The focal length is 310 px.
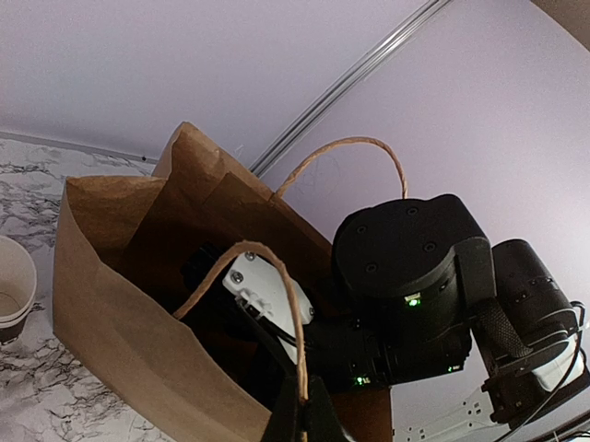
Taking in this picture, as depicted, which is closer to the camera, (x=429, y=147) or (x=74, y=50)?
(x=74, y=50)

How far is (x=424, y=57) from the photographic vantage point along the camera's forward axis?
66.6 centimetres

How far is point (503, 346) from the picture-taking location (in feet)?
0.457

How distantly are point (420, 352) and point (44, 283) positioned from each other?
0.449 metres

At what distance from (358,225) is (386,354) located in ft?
0.273

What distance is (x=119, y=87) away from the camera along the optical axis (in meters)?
0.476

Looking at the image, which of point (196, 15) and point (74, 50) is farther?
point (196, 15)

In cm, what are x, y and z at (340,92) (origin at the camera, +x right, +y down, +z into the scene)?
(10.6, -35.9, 77.3)

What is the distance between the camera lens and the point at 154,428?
1.035ft

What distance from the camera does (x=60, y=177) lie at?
42.9cm

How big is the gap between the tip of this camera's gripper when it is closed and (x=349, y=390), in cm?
10.9

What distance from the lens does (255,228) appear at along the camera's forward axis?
0.281m

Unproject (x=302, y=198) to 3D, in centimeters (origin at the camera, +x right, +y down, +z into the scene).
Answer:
(0.5, -7.8, 84.2)

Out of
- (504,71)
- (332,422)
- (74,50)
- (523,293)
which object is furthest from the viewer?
(504,71)

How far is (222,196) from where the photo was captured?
10.48 inches

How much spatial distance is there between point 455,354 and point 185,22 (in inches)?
23.52

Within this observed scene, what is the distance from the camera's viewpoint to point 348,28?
622 mm

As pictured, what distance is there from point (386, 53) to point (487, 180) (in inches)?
16.40

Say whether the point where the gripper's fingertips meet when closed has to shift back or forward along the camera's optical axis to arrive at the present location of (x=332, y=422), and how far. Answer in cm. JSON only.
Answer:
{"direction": "back", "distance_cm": 2.7}

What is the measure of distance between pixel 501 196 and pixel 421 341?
1.874 feet

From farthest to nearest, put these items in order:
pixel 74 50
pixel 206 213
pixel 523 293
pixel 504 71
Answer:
pixel 504 71
pixel 74 50
pixel 206 213
pixel 523 293

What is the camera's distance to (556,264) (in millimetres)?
493

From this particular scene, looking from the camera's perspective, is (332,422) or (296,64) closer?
(332,422)

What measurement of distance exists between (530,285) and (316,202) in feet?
2.233

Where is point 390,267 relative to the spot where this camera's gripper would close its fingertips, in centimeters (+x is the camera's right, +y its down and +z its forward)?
(3.7, -3.6, 3.3)

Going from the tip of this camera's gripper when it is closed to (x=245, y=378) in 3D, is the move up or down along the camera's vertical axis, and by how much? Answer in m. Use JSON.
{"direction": "down", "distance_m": 0.044}

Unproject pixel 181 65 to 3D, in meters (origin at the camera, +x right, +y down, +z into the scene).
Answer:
(-0.230, -0.310, 0.514)
